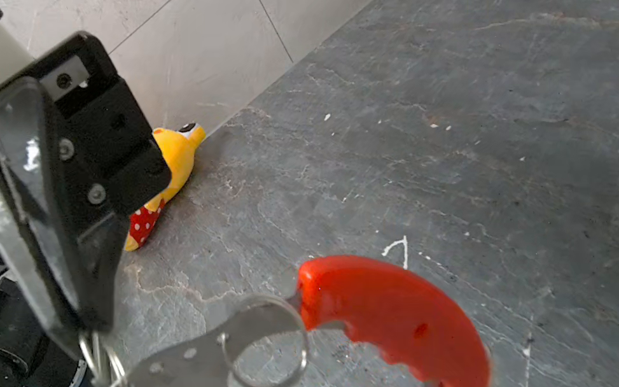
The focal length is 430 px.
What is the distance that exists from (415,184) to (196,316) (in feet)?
0.835

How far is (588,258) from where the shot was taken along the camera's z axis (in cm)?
36.7

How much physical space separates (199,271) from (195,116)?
1.059 feet

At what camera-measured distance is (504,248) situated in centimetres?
39.1

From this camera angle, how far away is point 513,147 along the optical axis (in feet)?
1.449

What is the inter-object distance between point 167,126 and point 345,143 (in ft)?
1.118

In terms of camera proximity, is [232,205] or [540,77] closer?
[540,77]

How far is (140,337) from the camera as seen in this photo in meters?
0.472

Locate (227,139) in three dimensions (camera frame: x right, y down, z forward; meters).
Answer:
(-0.127, -0.077, 0.642)

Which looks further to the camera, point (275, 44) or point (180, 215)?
point (275, 44)

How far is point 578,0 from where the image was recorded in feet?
1.702

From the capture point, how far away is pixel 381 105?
545 millimetres

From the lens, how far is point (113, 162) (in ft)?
0.542

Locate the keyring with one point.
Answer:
(109,375)

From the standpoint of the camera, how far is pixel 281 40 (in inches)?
29.28

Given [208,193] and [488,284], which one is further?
[208,193]

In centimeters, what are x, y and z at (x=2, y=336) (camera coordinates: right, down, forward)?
(-30.6, 13.9, 37.0)

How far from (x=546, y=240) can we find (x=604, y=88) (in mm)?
147
